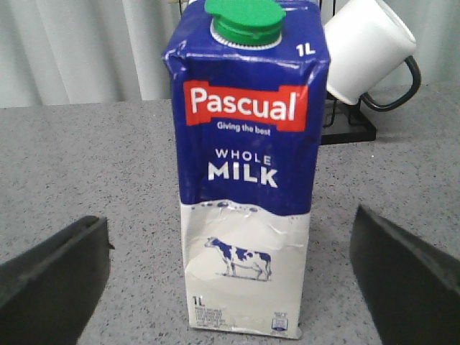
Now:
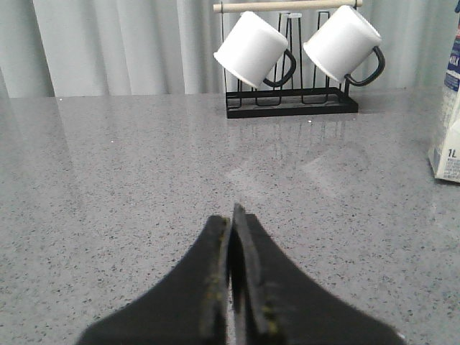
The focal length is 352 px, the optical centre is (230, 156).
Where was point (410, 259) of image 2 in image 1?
out of view
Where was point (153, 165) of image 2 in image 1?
hidden
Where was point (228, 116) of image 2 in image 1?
hidden
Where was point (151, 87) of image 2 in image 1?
[96, 95]
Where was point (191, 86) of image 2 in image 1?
[150, 93]
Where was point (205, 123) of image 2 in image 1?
[167, 169]
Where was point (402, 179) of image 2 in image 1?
out of view
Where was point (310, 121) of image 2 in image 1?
hidden
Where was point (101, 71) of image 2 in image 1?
[25, 77]
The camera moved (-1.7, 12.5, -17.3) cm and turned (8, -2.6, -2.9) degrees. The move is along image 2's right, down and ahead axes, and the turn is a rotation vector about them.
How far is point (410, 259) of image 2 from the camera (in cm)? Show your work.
In image 1: out of view, so can't triangulate
Depth ≈ 27.0 cm
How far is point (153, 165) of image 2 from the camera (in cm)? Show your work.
In image 1: hidden, so can't triangulate
Depth ≈ 44.4 cm
